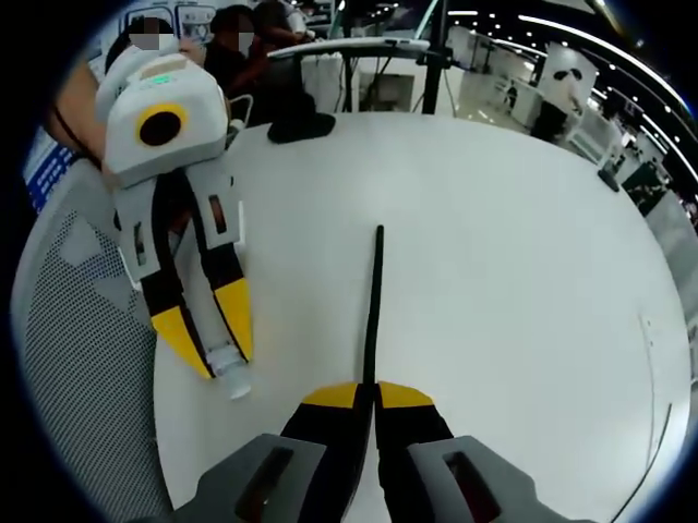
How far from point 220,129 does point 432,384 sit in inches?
7.67

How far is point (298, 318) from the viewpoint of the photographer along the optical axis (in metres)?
0.150

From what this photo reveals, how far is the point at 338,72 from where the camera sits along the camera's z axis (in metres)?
1.044

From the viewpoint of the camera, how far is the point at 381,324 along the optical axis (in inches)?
5.86

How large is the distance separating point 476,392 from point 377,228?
5.75 inches

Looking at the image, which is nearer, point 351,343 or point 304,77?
point 351,343

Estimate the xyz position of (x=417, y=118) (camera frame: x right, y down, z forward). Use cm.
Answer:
(10.4, -27.3, 33.9)

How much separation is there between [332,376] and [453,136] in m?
0.372

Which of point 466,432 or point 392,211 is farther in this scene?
point 392,211

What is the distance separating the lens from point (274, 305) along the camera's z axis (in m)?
0.154

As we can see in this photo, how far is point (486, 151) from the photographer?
11.34 inches

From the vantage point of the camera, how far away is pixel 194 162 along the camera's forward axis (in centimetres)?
10.2

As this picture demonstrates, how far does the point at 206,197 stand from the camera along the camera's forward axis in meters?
0.111

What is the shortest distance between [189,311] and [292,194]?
153 mm

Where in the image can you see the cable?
(374, 293)

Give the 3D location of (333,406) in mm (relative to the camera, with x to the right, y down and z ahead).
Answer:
(-10, 51, 76)

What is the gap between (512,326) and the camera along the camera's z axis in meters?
0.145

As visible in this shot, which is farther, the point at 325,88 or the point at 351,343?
the point at 325,88
